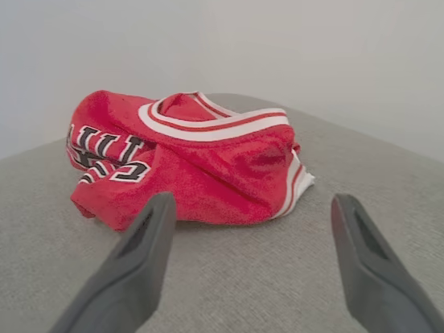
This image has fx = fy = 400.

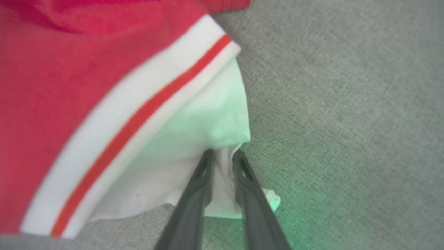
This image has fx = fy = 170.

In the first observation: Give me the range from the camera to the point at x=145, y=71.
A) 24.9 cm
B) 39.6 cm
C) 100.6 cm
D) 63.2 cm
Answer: C) 100.6 cm
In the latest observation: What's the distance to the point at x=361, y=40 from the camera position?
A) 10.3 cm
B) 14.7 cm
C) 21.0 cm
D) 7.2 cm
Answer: A) 10.3 cm
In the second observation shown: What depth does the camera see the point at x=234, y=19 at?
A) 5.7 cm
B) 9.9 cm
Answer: B) 9.9 cm
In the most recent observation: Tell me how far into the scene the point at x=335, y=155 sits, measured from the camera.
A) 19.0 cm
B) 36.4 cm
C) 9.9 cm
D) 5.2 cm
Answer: C) 9.9 cm
